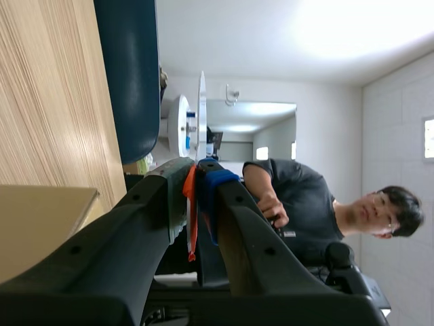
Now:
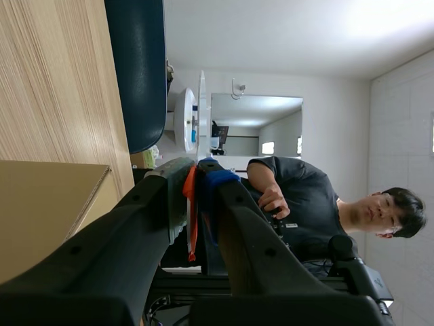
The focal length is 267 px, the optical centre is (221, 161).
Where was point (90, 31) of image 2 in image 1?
[80, 42]
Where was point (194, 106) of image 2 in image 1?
[188, 113]
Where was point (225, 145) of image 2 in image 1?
[219, 151]
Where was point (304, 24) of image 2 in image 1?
[297, 32]
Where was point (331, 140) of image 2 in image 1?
[325, 146]
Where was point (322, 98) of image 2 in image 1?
[315, 104]
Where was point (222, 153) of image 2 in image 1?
[217, 158]
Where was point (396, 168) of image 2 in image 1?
[389, 173]
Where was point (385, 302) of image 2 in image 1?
[383, 311]
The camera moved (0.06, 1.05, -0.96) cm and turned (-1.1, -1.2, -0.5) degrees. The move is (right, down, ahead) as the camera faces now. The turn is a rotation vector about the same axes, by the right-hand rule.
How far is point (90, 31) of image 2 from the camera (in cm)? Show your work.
In image 1: (80, 42)
Lens distortion: small
Without the rotation = (80, 42) rotated by (1.1, 1.2, 0.5) degrees = (87, 36)
Disparity in y = 36 - 31 = 5 px, too small to triangulate
Depth by eye ≈ 35.7 cm
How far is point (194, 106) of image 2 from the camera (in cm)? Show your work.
In image 1: (188, 113)
Lens distortion: small
Without the rotation = (188, 113) rotated by (1.1, 1.2, 0.5) degrees = (194, 108)
Disparity in y = 108 - 106 = 2 px, too small to triangulate
Depth by eye ≈ 252.3 cm
